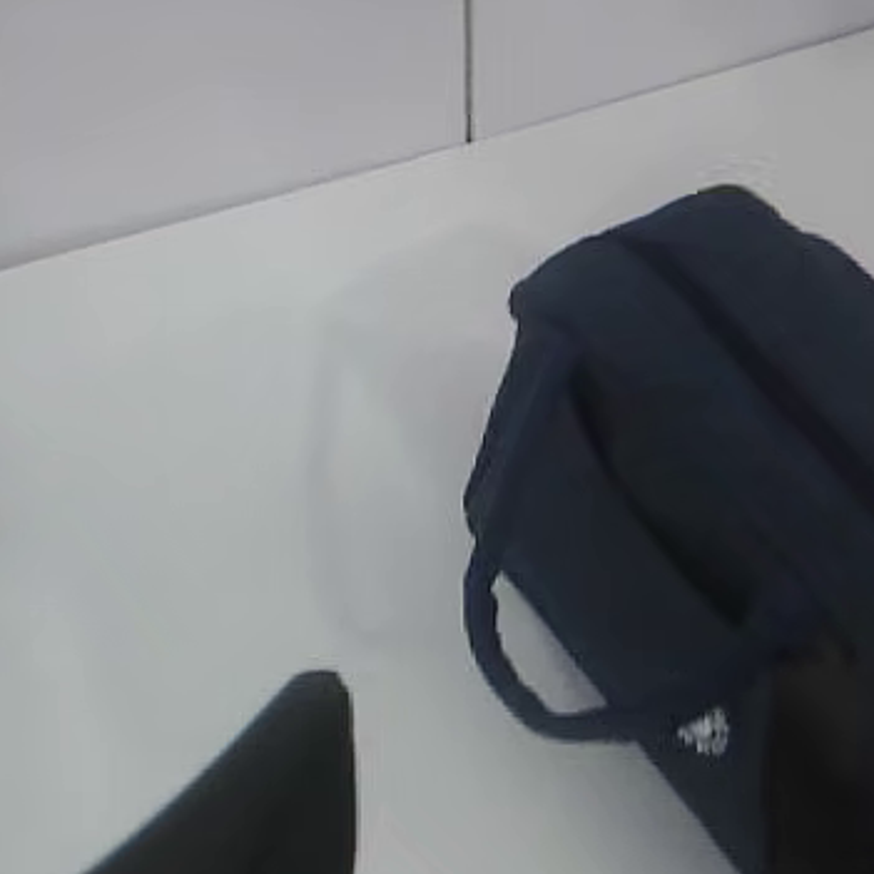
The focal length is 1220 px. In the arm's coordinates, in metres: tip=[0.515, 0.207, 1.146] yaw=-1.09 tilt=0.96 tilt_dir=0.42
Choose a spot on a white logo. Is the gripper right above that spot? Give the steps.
White logo: at (705, 733)
Spot straight below the gripper: below the picture
Gap right in the picture ≈ 0.076 m
Gap up in the picture ≈ 0.109 m
Picture right, in the arm's axes = (cos(yaw), sin(yaw)) = (cos(-1.09), sin(-1.09)) = (0.462, -0.887)
Picture up, in the arm's axes = (-sin(yaw), cos(yaw)) = (0.887, 0.462)
Move = gap right * picture right + gap up * picture up = 0.076 * (0.462, -0.887) + 0.109 * (0.887, 0.462) = (0.132, -0.017) m
New position = tip + move = (0.515, 0.207) + (0.132, -0.017) = (0.647, 0.190) m
Length of the move = sqrt(0.132^2 + (-0.017)^2) = 0.133 m
Lined up (within 0.02 m)? 0.133 >= 0.02, so no
